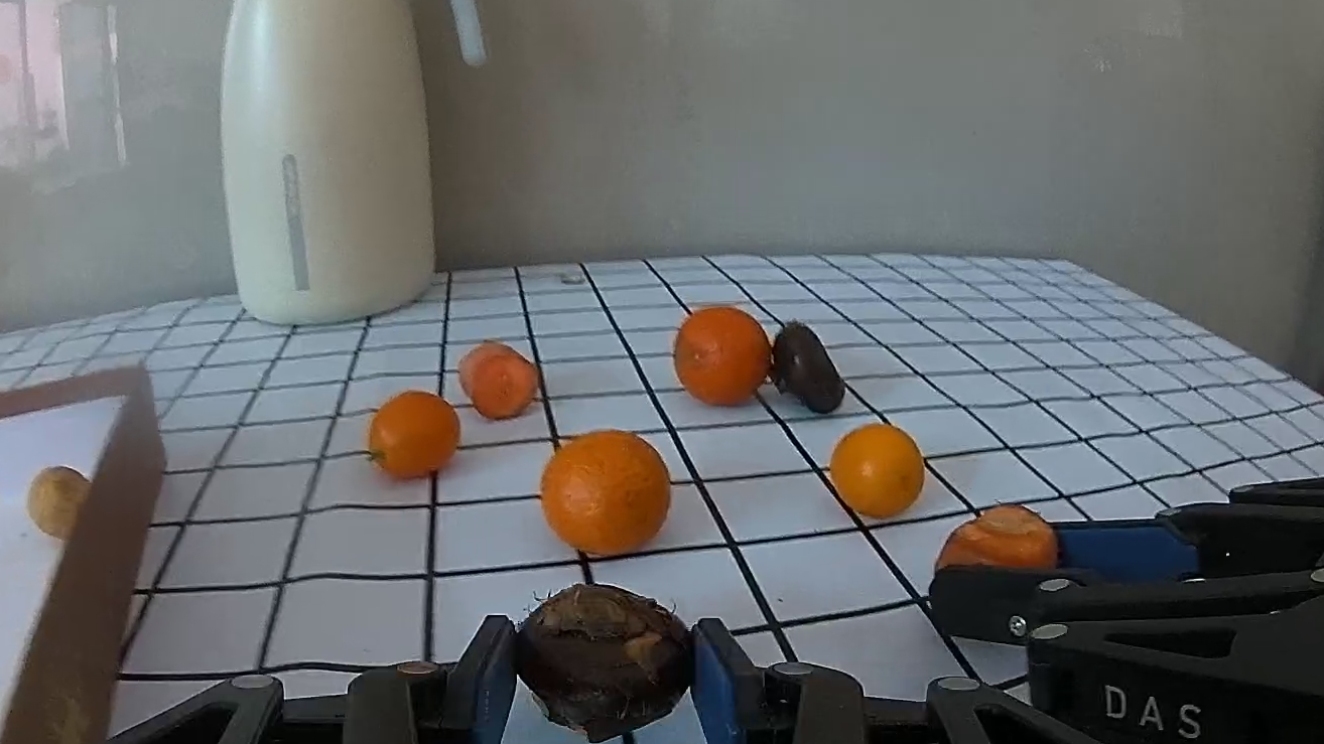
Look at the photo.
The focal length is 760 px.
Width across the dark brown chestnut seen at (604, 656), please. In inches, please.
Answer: 1.2 inches
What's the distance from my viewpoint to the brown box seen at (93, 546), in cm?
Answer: 17.8 centimeters
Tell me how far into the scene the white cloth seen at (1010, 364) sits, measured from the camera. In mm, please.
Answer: 385 millimeters
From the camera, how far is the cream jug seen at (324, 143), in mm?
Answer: 388 millimeters
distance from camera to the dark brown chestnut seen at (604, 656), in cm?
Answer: 13.5 centimeters
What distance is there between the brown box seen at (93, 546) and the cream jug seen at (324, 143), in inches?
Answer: 11.6 inches
